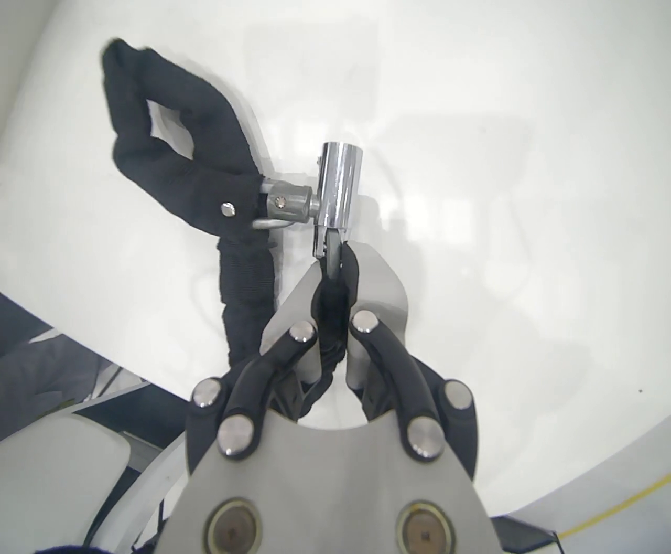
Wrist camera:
the spot at pixel <251, 304> observed depth	0.158m
estimated 3D distance, the spot at pixel <141, 467> to the spot at pixel <251, 304>	0.471m
distance between the spot at pixel <413, 147> and the spot at pixel <537, 315>	0.133m
the spot at pixel <477, 128> range from camera	0.122m
measured distance the spot at pixel <477, 128> to the spot at pixel <404, 170>	0.040m
more remote of the spot at pixel <461, 225> and the spot at pixel <141, 467>	the spot at pixel <141, 467>
